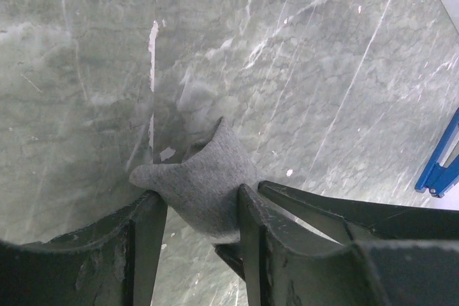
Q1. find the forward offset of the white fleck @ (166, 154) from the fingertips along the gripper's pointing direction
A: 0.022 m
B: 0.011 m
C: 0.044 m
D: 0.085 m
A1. B: 0.011 m

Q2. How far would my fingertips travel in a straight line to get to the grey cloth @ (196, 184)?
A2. 0.019 m

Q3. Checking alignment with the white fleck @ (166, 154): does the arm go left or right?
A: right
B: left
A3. B: left

